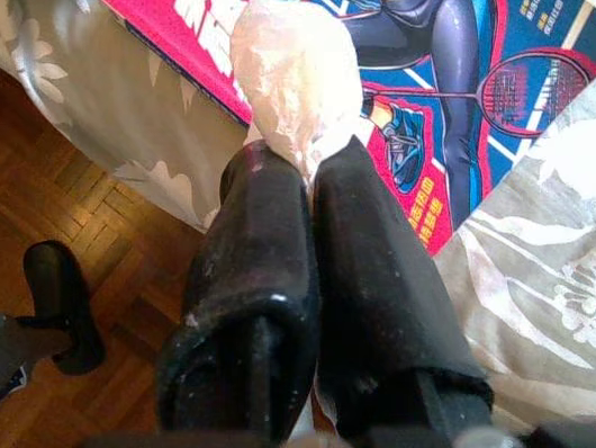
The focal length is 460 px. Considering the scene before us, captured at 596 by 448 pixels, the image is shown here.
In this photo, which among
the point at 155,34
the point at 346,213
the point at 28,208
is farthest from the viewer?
the point at 28,208

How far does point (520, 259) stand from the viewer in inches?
9.05

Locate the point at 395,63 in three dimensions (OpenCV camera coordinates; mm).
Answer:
(43, -71, 201)

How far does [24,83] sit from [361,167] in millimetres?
224

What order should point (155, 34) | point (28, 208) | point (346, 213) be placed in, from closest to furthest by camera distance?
point (346, 213)
point (155, 34)
point (28, 208)

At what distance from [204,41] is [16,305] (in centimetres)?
64.8

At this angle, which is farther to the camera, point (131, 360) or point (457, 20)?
point (131, 360)

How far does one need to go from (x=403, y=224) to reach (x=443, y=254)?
166 mm

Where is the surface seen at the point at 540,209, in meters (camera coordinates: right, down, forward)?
(0.118, -0.007, 0.226)

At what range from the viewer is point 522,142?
0.211 metres

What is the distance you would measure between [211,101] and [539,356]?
20.8 cm

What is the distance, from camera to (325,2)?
0.198 m

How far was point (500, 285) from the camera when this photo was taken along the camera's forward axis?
232 mm

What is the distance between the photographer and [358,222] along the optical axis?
62mm

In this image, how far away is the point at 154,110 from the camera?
21.7 centimetres

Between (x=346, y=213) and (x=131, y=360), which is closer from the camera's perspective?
(x=346, y=213)

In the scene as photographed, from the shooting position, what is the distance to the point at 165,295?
0.681 metres

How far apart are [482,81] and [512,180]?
0.050 meters

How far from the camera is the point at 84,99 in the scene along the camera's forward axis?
8.81 inches

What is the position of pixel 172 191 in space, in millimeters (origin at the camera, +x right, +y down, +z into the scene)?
(-67, -17, 241)

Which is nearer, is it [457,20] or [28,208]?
[457,20]

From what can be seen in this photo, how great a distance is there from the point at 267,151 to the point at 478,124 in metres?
0.160

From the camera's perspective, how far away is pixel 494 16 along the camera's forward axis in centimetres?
20.1
